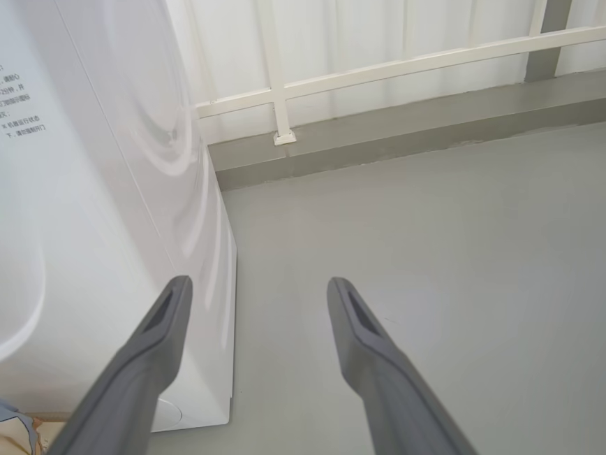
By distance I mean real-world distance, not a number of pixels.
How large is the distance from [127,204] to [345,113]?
113.0 centimetres

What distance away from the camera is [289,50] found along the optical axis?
111.2 cm

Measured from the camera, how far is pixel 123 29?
34.2 cm

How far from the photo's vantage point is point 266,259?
79.8 cm

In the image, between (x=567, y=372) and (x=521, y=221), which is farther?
(x=521, y=221)

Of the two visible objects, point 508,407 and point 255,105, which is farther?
point 255,105

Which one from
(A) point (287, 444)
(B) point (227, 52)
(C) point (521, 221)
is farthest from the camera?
(B) point (227, 52)

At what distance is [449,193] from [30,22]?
0.912 m

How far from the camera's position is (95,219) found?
255 millimetres

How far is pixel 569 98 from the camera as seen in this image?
45.20 inches

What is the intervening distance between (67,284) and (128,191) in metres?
0.108

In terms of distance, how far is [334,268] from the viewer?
2.467ft

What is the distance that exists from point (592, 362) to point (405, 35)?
98.0 centimetres

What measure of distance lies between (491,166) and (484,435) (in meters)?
0.757

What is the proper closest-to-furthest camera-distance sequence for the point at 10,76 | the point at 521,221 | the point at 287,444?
the point at 10,76 → the point at 287,444 → the point at 521,221

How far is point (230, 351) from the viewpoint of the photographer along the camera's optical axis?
546 millimetres

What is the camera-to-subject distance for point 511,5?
111.9 cm

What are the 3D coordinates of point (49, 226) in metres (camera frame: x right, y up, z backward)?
(-0.207, 0.002, -0.251)

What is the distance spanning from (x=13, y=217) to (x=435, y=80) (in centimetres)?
131.7

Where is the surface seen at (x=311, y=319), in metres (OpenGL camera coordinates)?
(0.013, -0.172, -0.638)

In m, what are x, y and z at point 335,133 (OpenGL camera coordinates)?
(0.098, 0.309, -1.193)

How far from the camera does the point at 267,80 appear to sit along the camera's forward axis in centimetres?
113.9

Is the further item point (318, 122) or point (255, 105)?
point (318, 122)
